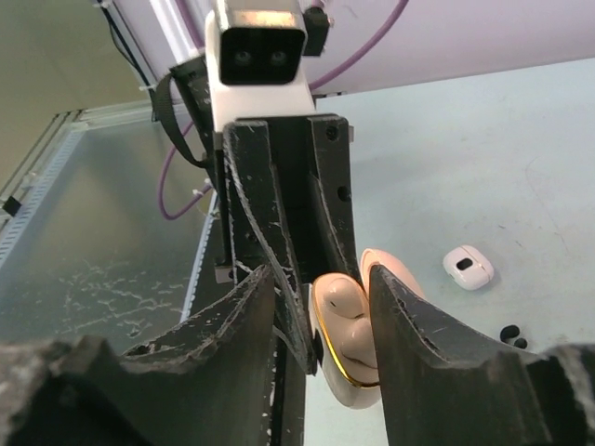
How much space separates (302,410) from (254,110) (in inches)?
12.54

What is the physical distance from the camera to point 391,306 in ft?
0.332

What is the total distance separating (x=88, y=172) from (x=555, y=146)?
0.797 metres

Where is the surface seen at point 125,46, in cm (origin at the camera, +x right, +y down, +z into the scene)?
(-32.7, -33.6, 77.9)

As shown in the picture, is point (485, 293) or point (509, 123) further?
point (509, 123)

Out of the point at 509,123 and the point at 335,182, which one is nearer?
the point at 335,182

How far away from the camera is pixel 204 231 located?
0.601 m

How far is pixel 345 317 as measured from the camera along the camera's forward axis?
15.4 cm

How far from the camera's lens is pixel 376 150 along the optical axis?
63.8cm

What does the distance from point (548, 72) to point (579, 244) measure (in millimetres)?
375

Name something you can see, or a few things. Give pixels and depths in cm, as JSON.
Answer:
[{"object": "white pebble-like case", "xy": [469, 268], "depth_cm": 43.9}]

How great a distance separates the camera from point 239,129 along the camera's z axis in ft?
0.653

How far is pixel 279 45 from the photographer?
7.78 inches

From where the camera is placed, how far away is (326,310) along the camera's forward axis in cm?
15.8

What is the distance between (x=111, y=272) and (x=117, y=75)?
65.7 centimetres

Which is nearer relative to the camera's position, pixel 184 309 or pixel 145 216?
pixel 184 309

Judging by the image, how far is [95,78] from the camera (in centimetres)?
109.9

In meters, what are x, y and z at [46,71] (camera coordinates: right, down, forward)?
(-0.683, -0.416, 1.128)
